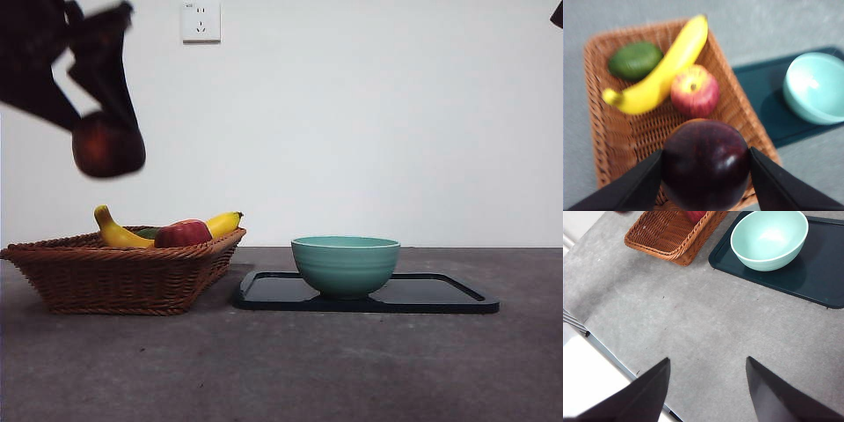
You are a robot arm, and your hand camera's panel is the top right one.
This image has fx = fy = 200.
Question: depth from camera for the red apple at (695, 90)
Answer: 0.263 metres

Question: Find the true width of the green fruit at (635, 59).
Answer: 0.075 metres

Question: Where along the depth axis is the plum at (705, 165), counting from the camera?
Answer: 0.099 metres

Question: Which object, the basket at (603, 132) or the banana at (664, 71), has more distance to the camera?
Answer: the banana

